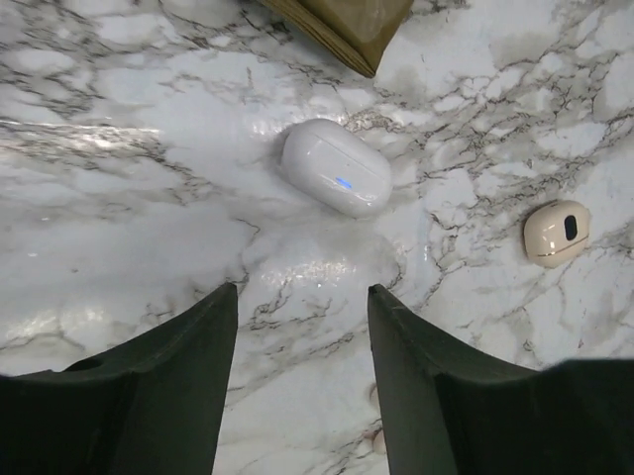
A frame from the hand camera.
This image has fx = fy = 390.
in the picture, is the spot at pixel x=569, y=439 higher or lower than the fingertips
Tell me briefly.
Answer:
The spot at pixel x=569, y=439 is lower in the picture.
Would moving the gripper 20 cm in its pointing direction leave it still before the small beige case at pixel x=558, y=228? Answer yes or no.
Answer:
No
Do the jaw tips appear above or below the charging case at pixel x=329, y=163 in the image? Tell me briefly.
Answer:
The jaw tips appear below the charging case at pixel x=329, y=163 in the image.
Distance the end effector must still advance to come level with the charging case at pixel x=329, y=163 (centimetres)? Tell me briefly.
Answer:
Approximately 7.8 cm.
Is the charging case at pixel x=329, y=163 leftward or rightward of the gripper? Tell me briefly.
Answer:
I'd say right.
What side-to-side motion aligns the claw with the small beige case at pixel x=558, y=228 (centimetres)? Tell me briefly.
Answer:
From here, 17.8 cm right.
